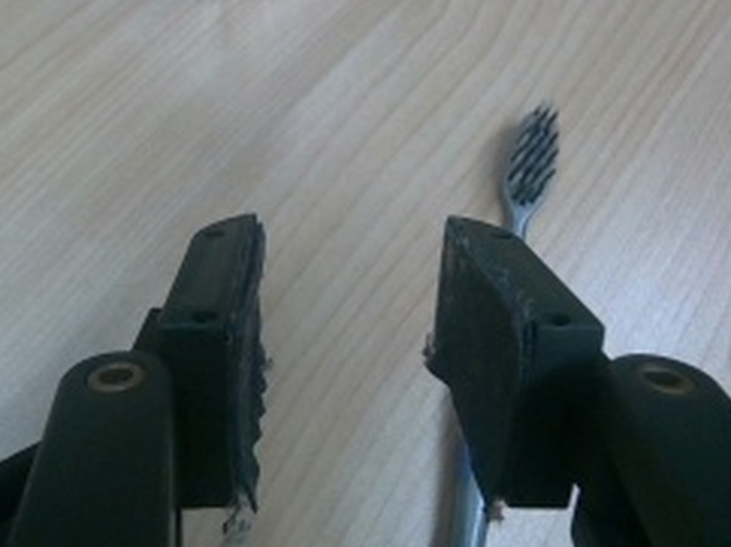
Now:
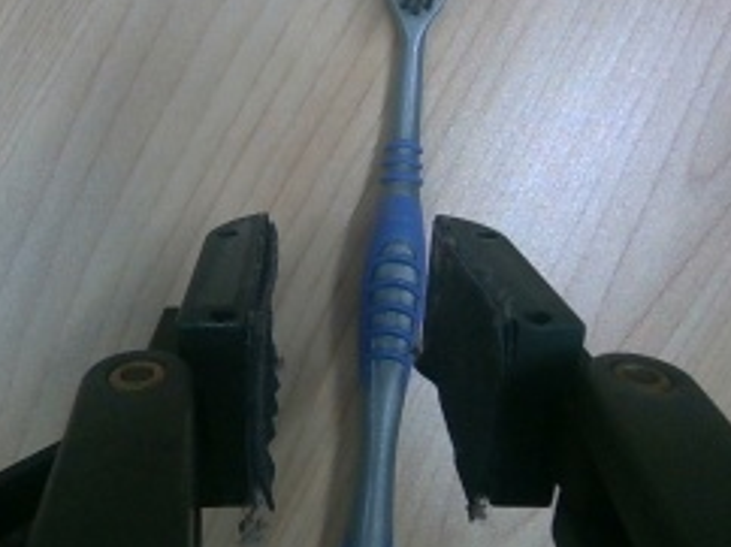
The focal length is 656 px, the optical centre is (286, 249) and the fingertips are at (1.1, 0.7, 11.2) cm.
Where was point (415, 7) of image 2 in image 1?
[523, 199]
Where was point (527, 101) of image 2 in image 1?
[600, 281]
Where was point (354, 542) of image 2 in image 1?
out of view
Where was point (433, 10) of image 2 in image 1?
[535, 204]
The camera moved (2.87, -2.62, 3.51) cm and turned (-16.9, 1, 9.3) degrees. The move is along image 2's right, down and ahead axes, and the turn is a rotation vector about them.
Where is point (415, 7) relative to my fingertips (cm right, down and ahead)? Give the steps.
Same point in image 1: (523, 199)
Lens distortion: small
With the camera's turn undone = (523, 199) rotated by (16.9, -1, -9.3) degrees = (500, -45)
Disparity in x = 500 - 415 = 85 px
Pixels from centre = 500 - 286 = 214 px
Depth = (focal length × move right - pixels from centre × move ahead) / disparity = (656 × 2.87 - 214 × 3.51) / 85 = (1882.72 - 751.14) / 85 = 1131.58 / 85 = 13.3 cm
Right of the camera = (x - centre x) × depth / focal length = (415 - 286) × 13.3 / 656 = 2.6 cm
Down from the camera = (y - centre y) × depth / focal length = (7 - 249) × 13.3 / 656 = -4.9 cm
Offset = (right, down, depth) - fingertips = (2.6, -4.9, 13.3) - (1.1, 0.7, 11.2) = (1.5, -5.6, 2.1) cm
Is that point where the fingertips would close? no
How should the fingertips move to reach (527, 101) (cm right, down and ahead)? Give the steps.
Same point in image 1: (600, 281)
Lens distortion: small
With the camera's turn undone = (600, 281) rotated by (16.9, -1, -9.3) degrees = (584, 32)
Disparity in y = 32 - 101 = -69 px
Pixels from centre = 32 - 249 = -217 px
Depth = (focal length × move down - pixels from centre × move ahead) / disparity = (656 × (-2.62) - (-217) × 3.51) / (-69) = (-1718.72 - (-761.67)) / (-69) = -957.05 / (-69) = 13.9 cm
Right of the camera = (x - centre x) × depth / focal length = (527 - 286) × 13.9 / 656 = 5.1 cm
Down from the camera = (y - centre y) × depth / focal length = (101 - 249) × 13.9 / 656 = -3.1 cm
Offset = (right, down, depth) - fingertips = (5.1, -3.1, 13.9) - (1.1, 0.7, 11.2) = (4.0, -3.8, 2.7) cm
Is that point where the fingertips would close? no
